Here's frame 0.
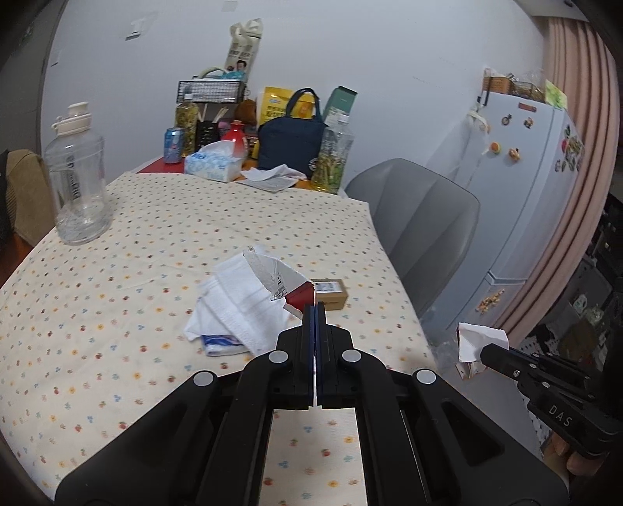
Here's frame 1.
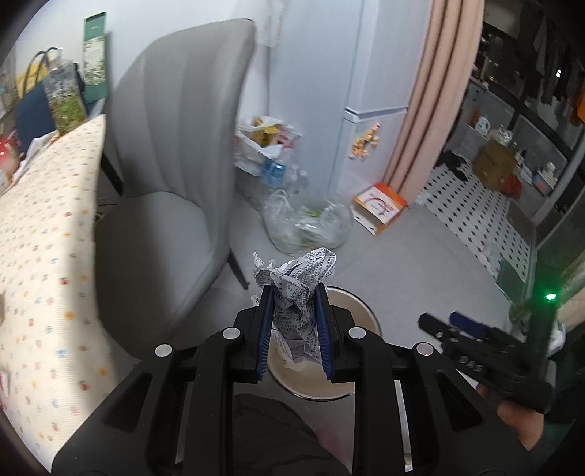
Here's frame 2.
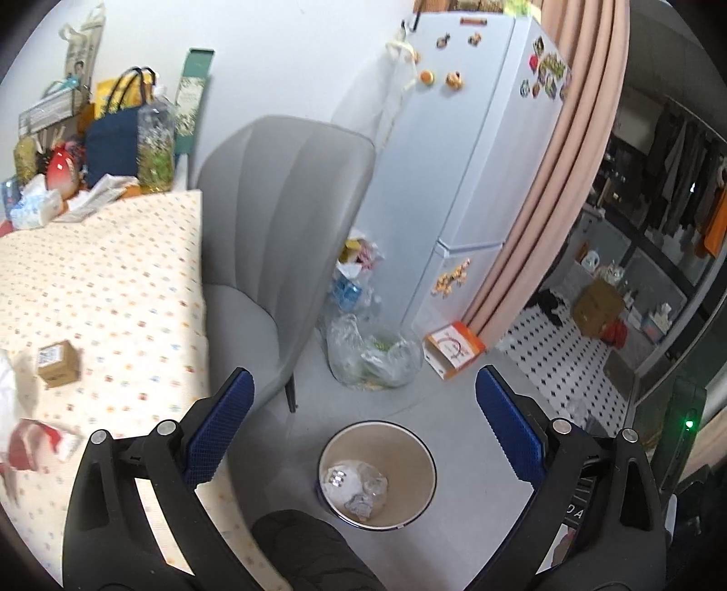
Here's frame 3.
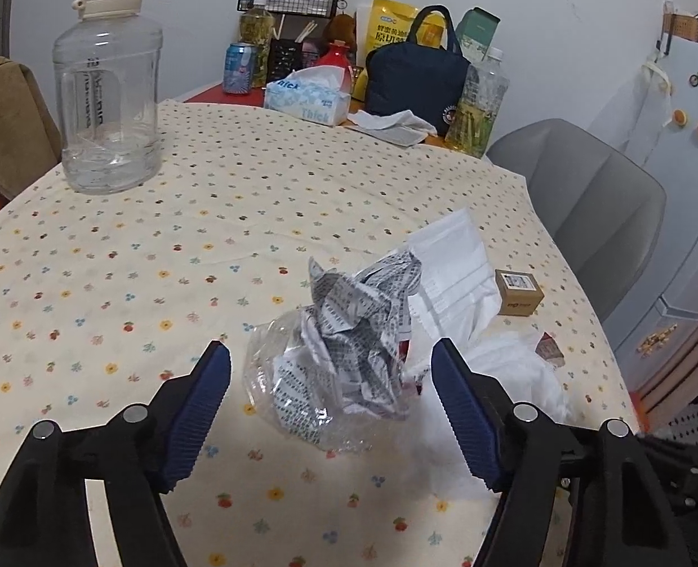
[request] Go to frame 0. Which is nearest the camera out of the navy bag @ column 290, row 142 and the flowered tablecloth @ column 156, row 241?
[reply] The flowered tablecloth
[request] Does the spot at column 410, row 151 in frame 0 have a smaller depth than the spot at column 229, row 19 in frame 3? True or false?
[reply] False
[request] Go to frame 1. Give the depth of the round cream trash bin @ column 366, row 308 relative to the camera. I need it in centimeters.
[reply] 44.6cm
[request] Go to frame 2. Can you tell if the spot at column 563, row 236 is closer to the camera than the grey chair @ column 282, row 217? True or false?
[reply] False
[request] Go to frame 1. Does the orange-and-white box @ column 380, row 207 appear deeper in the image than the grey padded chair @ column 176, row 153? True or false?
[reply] True
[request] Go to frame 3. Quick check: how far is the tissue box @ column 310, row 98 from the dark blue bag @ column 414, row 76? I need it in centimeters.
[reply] 24.8cm
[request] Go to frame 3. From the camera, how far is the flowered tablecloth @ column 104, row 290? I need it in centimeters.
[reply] 20.6cm
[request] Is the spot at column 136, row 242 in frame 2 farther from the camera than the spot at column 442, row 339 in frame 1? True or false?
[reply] True
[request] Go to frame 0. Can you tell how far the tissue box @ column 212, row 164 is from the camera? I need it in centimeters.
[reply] 54.4cm
